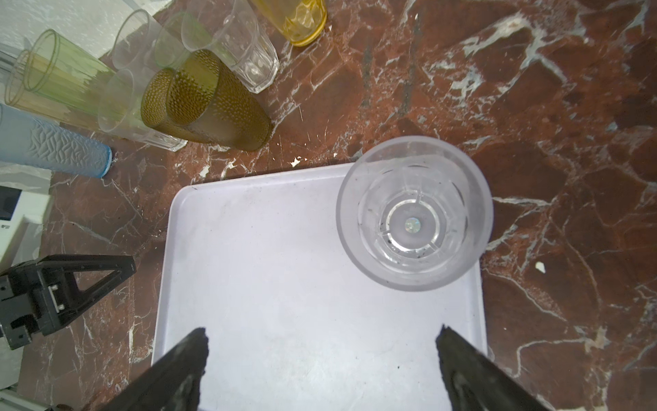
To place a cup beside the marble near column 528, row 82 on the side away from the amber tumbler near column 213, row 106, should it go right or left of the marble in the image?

right

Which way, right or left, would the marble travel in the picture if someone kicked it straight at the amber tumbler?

left

